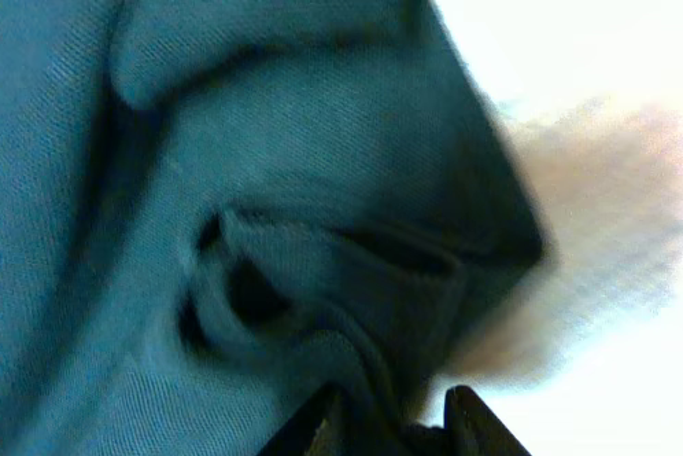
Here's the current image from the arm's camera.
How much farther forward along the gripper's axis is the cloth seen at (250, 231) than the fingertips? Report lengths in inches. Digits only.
1.1
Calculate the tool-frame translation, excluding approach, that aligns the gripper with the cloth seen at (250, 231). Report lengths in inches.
left by 1.4, up by 1.1
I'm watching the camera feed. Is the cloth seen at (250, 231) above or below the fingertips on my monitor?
above
